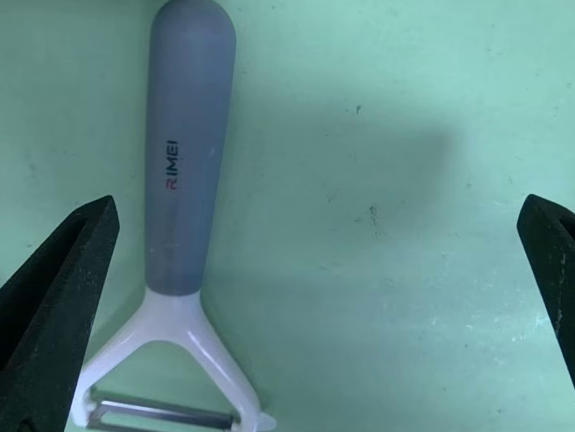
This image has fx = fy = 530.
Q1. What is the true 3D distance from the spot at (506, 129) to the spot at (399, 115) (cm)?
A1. 3.3 centimetres

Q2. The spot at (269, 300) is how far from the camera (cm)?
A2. 17.6 centimetres

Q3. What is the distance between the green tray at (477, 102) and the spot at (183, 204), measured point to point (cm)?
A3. 9.3 centimetres

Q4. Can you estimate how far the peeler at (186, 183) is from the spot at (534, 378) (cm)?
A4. 13.0 centimetres

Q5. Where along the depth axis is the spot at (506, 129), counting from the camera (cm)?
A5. 16.3 centimetres

